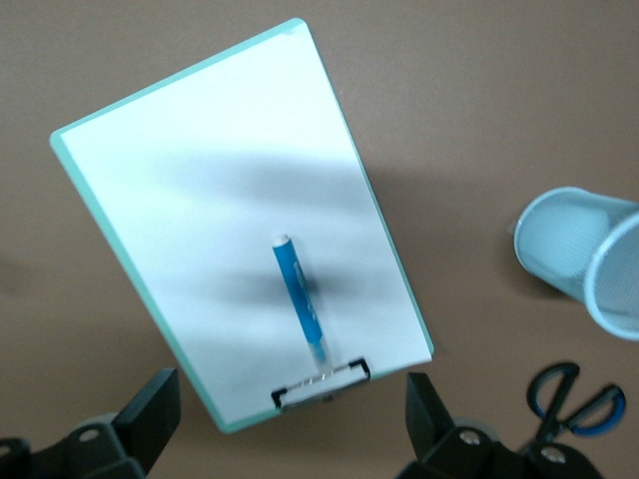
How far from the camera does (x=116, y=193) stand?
1.040 feet

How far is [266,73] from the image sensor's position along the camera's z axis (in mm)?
296

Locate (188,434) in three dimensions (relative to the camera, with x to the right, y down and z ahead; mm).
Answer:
(-132, 192, 379)

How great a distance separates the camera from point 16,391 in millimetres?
363

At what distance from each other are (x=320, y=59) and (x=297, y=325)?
0.224 meters

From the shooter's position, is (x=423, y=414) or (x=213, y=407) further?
(x=213, y=407)

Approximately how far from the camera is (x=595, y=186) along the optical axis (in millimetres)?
323

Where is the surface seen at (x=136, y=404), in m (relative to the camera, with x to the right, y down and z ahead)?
(-0.058, 0.051, 0.120)

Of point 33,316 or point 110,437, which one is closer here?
point 110,437

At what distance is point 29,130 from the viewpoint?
0.304 m

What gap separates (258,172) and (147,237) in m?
0.111

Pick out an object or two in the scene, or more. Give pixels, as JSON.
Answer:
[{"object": "pale blue wire-mesh cup", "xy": [584, 257]}]

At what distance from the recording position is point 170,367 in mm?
360

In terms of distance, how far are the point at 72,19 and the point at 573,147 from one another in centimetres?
40.4

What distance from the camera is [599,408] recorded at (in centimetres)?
37.6

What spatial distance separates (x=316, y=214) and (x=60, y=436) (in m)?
0.336

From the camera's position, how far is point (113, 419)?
11.3 cm
